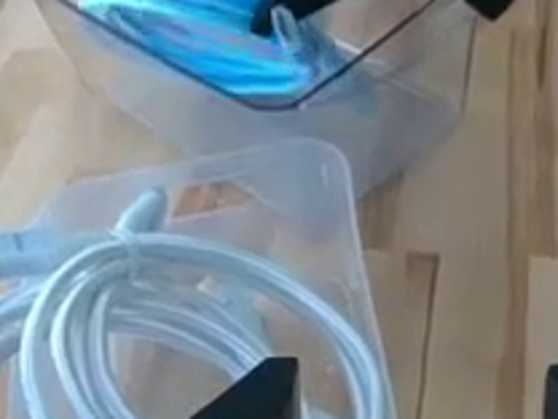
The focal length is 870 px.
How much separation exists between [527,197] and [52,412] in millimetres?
272

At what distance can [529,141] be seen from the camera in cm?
47.8

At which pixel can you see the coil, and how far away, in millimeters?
(197, 4), 409 millimeters

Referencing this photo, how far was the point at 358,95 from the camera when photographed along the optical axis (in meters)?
0.427

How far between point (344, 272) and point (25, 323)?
0.594 feet

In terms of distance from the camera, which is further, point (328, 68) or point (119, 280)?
point (328, 68)

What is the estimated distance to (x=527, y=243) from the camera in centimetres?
42.9

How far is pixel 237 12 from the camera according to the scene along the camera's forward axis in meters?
0.406

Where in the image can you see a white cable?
[151,374]

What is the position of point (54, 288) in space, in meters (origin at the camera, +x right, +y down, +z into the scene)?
(-0.076, 0.027, 0.301)

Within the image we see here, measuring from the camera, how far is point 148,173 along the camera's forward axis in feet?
1.680

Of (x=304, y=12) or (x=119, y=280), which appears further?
(x=304, y=12)

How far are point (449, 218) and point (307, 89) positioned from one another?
0.102 metres

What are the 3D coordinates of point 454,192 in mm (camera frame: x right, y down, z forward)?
(94, -9, 461)

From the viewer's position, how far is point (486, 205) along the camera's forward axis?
0.451 metres

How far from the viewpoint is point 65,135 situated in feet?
1.809

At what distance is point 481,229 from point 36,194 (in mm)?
256

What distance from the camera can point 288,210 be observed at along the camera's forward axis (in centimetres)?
47.0
